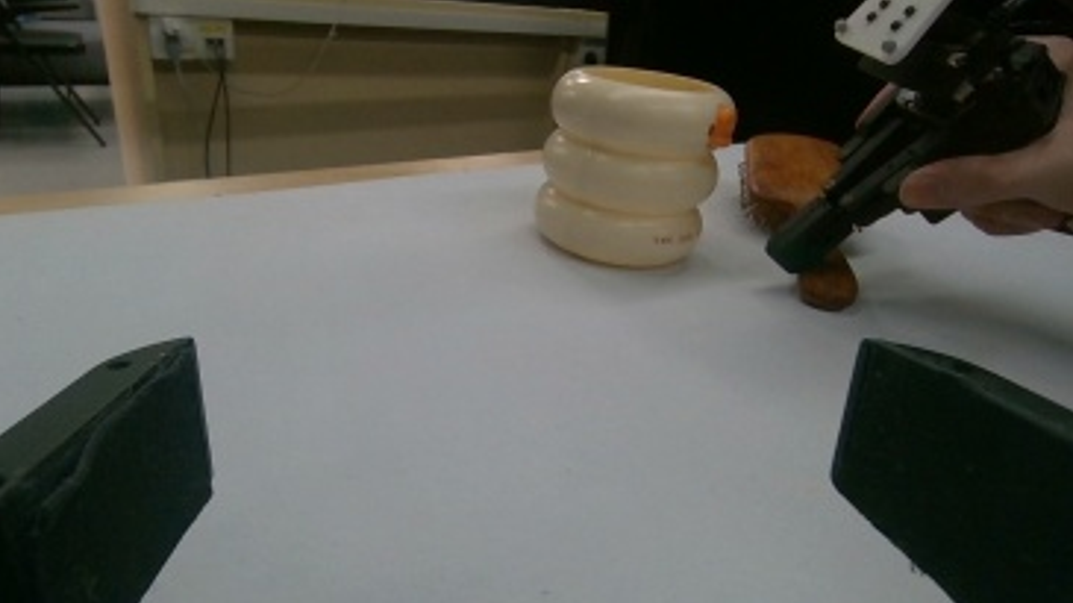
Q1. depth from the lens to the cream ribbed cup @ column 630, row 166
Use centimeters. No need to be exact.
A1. about 34 centimeters

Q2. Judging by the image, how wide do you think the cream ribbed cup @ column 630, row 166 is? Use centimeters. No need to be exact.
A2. about 10 centimeters

